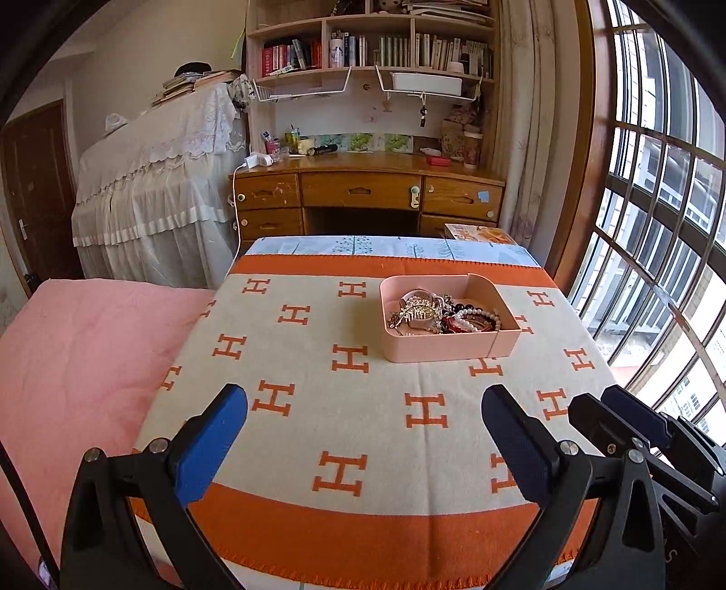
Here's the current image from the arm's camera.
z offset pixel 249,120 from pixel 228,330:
70.6 centimeters
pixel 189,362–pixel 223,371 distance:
6.4 centimeters
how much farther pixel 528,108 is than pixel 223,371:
37.1 centimeters
